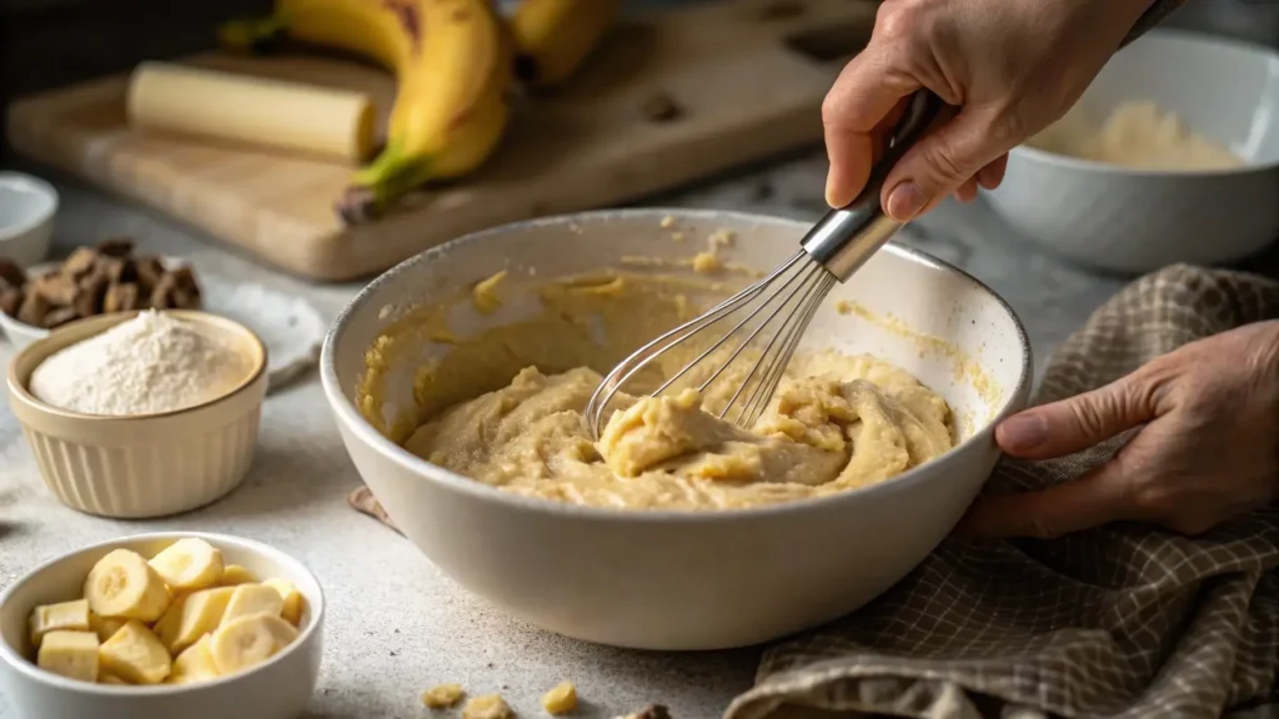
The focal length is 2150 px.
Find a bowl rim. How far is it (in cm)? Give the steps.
Pixel: (632, 514)
Endpoints: (320, 376), (1026, 387)
Apparent size = sqrt((1026 - 320)^2 + (387 - 376)^2) = 706 px
Actual size: about 23.9 cm
Depth = focal length * actual size / apparent size = 2150 * 23.9 / 706 = 72.8 cm
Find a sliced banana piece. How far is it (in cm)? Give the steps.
Pixel: (125, 587)
Endpoints: (89, 573), (169, 603)
Apparent size = sqrt((169 - 89)^2 + (603 - 573)^2) = 85 px
Actual size: about 3.0 cm
Depth = focal length * actual size / apparent size = 2150 * 3.0 / 85 = 75.9 cm
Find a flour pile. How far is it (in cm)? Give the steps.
Pixel: (140, 368)
Endpoints: (33, 381), (247, 358)
Apparent size = sqrt((247 - 33)^2 + (381 - 358)^2) = 215 px
Actual size: about 8.8 cm
Depth = focal length * actual size / apparent size = 2150 * 8.8 / 215 = 88.0 cm
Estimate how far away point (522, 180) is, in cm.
117.9
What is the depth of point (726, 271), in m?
0.932
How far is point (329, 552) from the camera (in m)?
0.865
